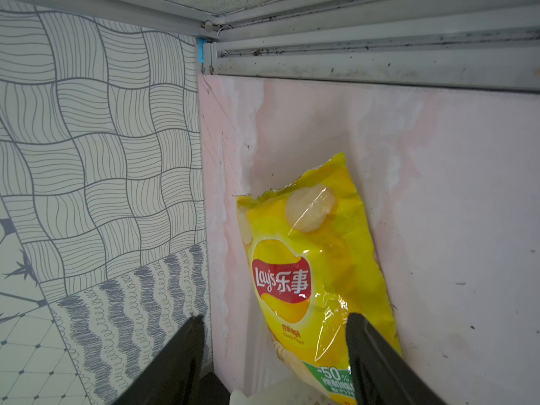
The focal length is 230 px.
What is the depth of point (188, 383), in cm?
7.9
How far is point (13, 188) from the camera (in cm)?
29.8
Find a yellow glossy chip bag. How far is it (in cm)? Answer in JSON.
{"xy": [317, 277], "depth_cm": 18.7}
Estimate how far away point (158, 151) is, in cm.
40.4
